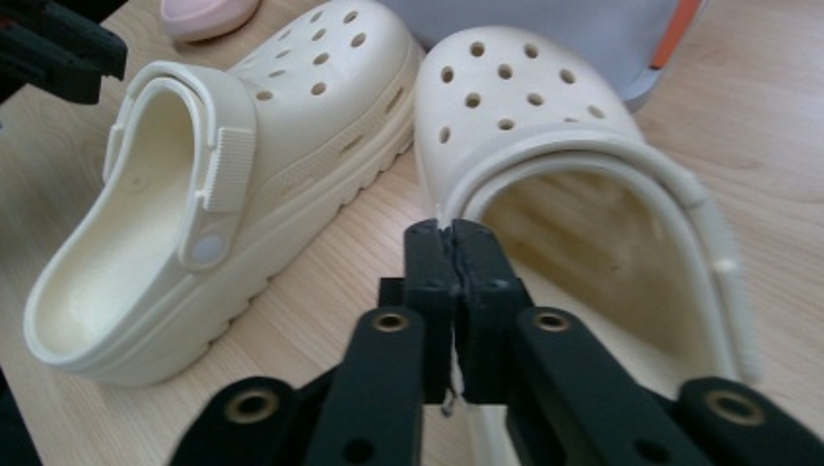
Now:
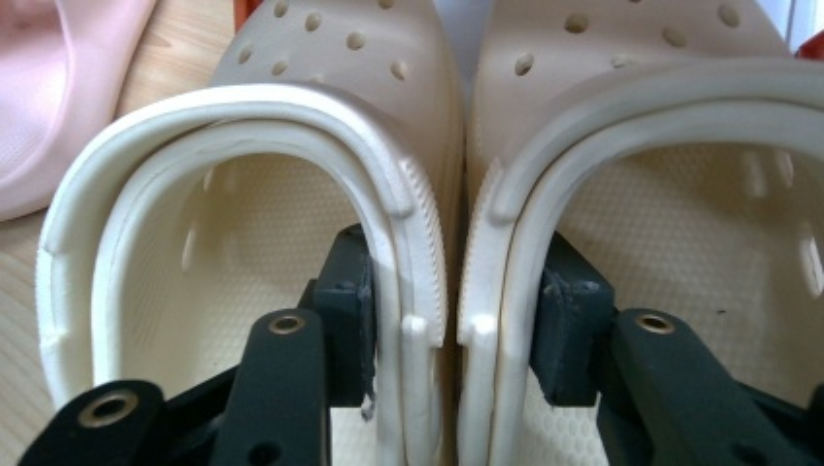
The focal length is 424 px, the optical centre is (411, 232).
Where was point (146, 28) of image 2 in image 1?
out of view
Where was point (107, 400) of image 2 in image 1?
on the gripper
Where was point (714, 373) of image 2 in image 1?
on the gripper
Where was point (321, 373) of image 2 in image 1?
on the gripper
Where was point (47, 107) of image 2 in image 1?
out of view
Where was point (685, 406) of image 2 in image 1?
on the gripper
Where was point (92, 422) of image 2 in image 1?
on the gripper
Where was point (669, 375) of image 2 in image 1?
on the gripper
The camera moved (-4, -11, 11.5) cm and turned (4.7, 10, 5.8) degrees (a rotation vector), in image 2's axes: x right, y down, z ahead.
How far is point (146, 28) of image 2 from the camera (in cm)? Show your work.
Match in image 1: out of view, so can't triangulate
Estimated depth ≈ 30.5 cm
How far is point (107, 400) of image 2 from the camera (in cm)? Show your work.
Match in image 1: it moves with the camera, so can't triangulate
Estimated depth ≈ 5.5 cm
